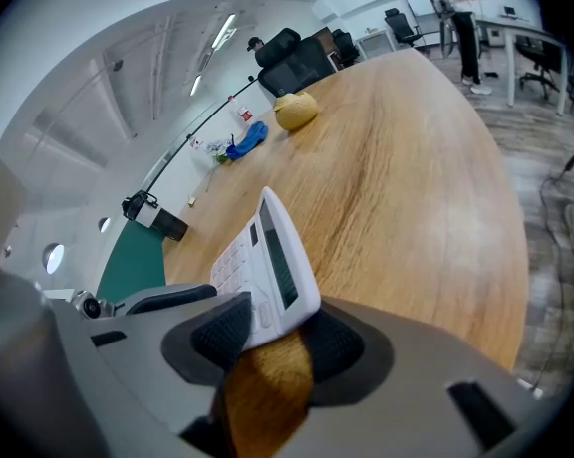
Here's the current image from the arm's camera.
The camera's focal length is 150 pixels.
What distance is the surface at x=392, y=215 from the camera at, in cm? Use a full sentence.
The distance from the camera to the surface at x=392, y=215 is 10.3 centimeters.

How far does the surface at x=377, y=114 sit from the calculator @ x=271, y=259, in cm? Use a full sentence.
The direct distance between the calculator @ x=271, y=259 and the surface at x=377, y=114 works out to 24.4 centimeters.

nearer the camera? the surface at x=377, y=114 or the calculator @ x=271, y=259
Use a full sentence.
Of the surface at x=377, y=114 and the calculator @ x=271, y=259, nearest the camera position is the calculator @ x=271, y=259.

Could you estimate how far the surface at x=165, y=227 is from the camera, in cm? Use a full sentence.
The depth of the surface at x=165, y=227 is 37.8 centimeters.

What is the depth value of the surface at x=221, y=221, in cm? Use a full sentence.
Relative to the camera, the surface at x=221, y=221 sits at a depth of 28.1 centimeters.

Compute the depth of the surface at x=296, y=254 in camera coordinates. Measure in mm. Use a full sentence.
The surface at x=296, y=254 lies at roughly 91 millimeters from the camera.

